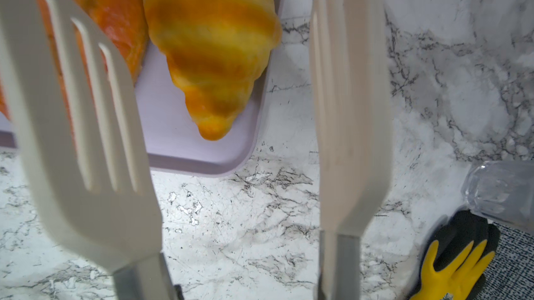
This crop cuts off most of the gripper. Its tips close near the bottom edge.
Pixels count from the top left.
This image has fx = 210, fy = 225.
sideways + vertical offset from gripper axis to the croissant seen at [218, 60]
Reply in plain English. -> 0.022m left and 0.090m up, then it's aligned.
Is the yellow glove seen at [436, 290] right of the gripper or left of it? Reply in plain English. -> Right, as far as I can tell.
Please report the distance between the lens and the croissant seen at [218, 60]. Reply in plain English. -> Roughly 0.125m.
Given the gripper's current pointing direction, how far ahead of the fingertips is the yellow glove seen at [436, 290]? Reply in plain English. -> About 0.119m, forward only.
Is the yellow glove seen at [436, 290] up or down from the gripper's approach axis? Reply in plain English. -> It's down.
